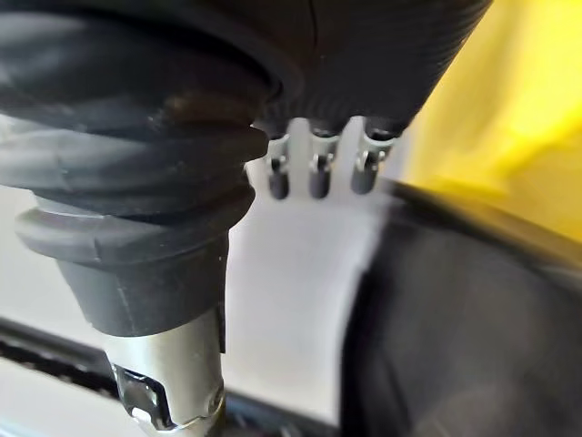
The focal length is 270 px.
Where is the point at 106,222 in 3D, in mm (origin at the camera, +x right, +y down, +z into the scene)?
(-34, -1, 52)

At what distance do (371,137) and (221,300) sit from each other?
10.0cm

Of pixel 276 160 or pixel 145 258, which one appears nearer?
pixel 145 258

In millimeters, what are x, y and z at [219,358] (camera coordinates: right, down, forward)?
(-20, 40, 86)

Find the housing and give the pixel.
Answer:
(454, 337)

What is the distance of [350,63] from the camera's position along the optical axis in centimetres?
6.7

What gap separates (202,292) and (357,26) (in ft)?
0.224

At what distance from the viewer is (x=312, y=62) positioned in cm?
6.3

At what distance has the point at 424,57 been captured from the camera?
68 mm

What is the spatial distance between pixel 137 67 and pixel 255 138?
0.028m

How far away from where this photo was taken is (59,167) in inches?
1.73

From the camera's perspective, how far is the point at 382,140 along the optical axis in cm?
12.9

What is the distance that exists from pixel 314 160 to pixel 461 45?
96mm

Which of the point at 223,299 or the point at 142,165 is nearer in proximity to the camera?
the point at 142,165

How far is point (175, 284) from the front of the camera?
6.4cm

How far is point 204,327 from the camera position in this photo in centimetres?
7.4

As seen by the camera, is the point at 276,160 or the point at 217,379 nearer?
the point at 217,379

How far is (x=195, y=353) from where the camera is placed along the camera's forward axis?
0.076 meters
